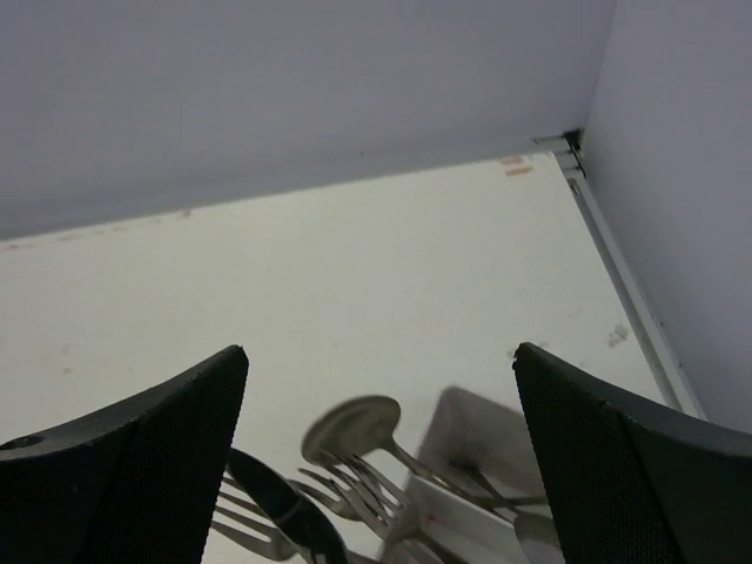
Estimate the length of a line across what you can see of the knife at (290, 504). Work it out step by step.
True size ≈ 1.7 cm
Edge pixels: (273, 521), (301, 495)
Size in pixels = √((301 - 273)² + (521 - 495)²) = 38 px
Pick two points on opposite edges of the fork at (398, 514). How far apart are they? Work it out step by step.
True size ≈ 2.4 cm
Edge pixels: (376, 534), (413, 502)
Size in pixels = √((413 - 376)² + (534 - 502)²) = 49 px
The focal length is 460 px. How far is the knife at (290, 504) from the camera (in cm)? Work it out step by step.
Distance from the camera = focal length · true size / size in pixels = 460 · 1.7 / 38 = 20.6 cm
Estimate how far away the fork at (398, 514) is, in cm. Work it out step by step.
Distance from the camera = focal length · true size / size in pixels = 460 · 2.4 / 49 = 22.5 cm
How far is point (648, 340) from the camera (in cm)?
39.9
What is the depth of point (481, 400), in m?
0.238
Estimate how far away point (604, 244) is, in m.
0.463
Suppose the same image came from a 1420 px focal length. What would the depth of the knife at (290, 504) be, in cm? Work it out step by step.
Distance from the camera = focal length · true size / size in pixels = 1420 · 1.7 / 38 = 63.5 cm
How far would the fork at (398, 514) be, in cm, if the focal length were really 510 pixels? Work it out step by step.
Distance from the camera = focal length · true size / size in pixels = 510 · 2.4 / 49 = 25.0 cm
